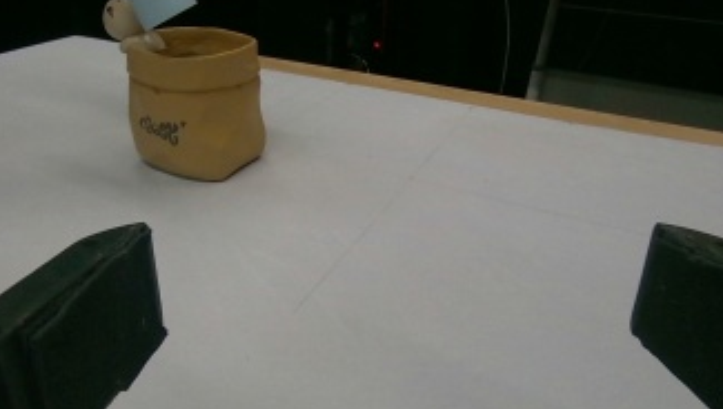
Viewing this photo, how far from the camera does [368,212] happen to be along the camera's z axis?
0.899 ft

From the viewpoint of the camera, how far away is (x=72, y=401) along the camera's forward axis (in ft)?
0.201

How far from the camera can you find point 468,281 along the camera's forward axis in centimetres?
22.4

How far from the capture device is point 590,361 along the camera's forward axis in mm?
184

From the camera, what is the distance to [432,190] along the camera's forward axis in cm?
29.6

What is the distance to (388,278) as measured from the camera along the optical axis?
22.4 cm

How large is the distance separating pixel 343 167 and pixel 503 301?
14.7 centimetres

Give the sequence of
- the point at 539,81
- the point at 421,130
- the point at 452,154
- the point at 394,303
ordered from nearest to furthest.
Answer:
the point at 394,303 → the point at 452,154 → the point at 421,130 → the point at 539,81

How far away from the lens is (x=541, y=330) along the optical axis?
0.650ft

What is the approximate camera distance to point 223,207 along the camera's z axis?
27.5 centimetres

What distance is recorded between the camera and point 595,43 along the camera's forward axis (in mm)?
1521

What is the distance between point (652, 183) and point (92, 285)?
0.326 m

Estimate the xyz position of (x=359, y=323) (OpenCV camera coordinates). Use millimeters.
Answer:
(-1, 50, 200)

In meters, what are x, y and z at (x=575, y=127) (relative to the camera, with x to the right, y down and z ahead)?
(0.168, -0.060, 0.385)

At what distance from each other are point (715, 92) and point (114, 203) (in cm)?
167.3

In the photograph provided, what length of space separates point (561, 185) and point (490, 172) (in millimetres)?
44

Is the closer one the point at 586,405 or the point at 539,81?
the point at 586,405

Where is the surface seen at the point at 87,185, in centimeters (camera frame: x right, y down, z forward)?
(-16.8, -1.1, 29.4)

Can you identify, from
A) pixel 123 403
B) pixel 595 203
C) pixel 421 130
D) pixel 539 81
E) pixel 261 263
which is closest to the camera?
pixel 123 403

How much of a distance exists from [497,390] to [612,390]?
0.042 meters

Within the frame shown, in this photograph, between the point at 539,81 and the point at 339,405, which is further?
the point at 539,81

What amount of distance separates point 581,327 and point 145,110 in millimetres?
259

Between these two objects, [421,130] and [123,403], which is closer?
[123,403]
